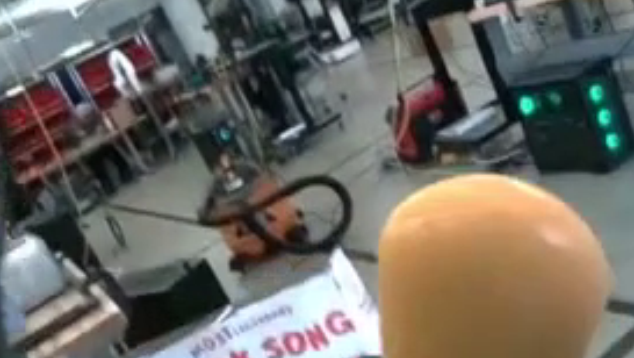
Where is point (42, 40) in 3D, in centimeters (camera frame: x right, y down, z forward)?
(-174.9, -87.1, 504.5)

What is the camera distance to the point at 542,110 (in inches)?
149.14

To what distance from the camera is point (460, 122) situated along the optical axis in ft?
16.469

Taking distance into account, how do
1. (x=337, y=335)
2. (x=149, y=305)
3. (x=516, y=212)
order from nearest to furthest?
(x=516, y=212) < (x=337, y=335) < (x=149, y=305)

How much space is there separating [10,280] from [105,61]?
10.906 ft

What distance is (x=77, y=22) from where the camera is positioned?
16.739ft

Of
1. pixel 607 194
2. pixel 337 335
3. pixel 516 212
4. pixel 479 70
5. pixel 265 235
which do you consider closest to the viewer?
pixel 516 212

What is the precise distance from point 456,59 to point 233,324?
15.846ft

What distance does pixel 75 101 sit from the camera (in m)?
5.285

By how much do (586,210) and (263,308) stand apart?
301.7 centimetres

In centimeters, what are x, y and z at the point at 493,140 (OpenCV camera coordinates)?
(108.4, -22.9, 460.8)

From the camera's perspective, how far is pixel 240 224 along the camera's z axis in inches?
177.81

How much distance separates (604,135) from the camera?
3.537 m

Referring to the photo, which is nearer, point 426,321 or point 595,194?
point 426,321

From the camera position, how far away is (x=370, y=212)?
4373mm

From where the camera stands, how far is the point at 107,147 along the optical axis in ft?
17.612

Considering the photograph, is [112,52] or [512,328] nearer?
[512,328]

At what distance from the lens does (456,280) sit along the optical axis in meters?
0.068

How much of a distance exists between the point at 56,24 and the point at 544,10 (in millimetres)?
3063

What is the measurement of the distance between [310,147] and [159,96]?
1158 mm

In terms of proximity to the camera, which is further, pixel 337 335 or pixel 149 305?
pixel 149 305

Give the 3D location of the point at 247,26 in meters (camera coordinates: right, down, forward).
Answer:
(-0.474, -1.043, 5.421)

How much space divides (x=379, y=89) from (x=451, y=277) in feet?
18.458
